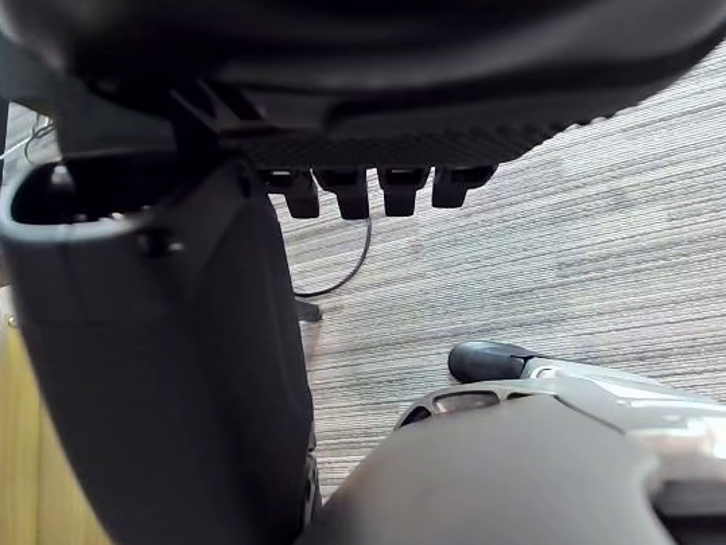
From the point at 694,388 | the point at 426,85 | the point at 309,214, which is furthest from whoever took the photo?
the point at 694,388

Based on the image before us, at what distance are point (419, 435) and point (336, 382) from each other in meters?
0.551

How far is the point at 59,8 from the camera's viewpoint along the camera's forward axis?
0.120 ft

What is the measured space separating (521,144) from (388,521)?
7.0 cm

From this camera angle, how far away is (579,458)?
3.48 inches

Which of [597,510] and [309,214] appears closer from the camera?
[597,510]

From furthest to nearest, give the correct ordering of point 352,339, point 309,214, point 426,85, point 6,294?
point 352,339
point 6,294
point 309,214
point 426,85

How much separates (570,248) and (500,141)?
0.553m

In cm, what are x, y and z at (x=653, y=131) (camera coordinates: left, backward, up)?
(-38.8, -54.2, 18.9)

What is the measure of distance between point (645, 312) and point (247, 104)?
59.2 centimetres

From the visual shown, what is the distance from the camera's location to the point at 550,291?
54.9 centimetres

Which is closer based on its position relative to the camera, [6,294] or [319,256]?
[6,294]

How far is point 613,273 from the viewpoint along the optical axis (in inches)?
20.77

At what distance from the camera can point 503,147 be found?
2.59 inches

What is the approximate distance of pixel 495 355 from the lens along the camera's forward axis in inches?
21.34

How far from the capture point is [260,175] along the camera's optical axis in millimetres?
66

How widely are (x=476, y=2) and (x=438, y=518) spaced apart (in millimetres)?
79

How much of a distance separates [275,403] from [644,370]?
22.64 inches

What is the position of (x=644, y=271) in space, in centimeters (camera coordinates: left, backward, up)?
(-35.7, -51.6, 0.2)

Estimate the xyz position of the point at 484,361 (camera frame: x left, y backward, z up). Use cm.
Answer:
(-16.4, -54.5, -12.0)

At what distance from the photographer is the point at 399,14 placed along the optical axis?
4.0cm

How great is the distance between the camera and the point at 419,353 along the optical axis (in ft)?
1.952

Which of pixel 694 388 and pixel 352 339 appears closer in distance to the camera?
pixel 694 388
